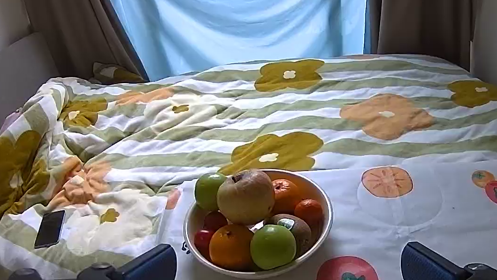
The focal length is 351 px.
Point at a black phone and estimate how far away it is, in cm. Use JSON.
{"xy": [49, 227], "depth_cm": 76.2}
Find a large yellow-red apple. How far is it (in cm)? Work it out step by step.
Pixel: (245, 196)
Endpoints: (217, 204), (274, 192)
Size in the image = √((274 − 217)² + (204 − 192)²) = 58 px
True size ≈ 7.0 cm
Depth = focal length × true size / size in the image = 351 × 7.0 / 58 = 42.4 cm
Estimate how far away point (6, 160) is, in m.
0.761
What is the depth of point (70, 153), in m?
0.994
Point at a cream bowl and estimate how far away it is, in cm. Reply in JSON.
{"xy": [323, 217], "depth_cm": 45.4}
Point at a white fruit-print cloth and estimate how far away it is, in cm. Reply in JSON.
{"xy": [426, 213], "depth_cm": 47.7}
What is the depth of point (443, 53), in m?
1.558
